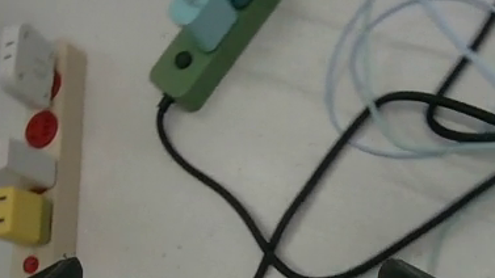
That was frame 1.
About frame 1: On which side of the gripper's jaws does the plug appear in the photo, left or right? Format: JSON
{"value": "left"}
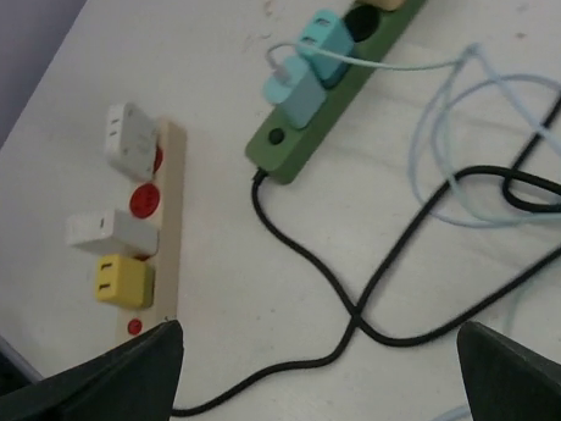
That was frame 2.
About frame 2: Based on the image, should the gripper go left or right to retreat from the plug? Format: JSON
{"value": "right"}
